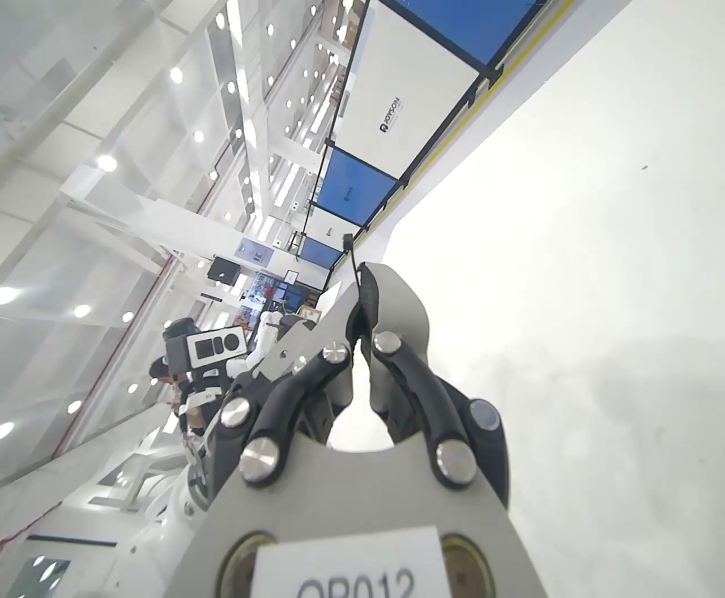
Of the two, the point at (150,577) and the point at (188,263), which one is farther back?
point at (188,263)
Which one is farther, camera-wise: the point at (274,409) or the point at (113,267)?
point at (113,267)
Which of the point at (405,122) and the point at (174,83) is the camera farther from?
point at (174,83)
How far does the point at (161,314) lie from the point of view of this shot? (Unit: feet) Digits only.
17.8
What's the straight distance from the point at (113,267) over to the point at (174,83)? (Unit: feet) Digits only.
10.5
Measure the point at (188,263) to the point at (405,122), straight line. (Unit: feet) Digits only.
17.5
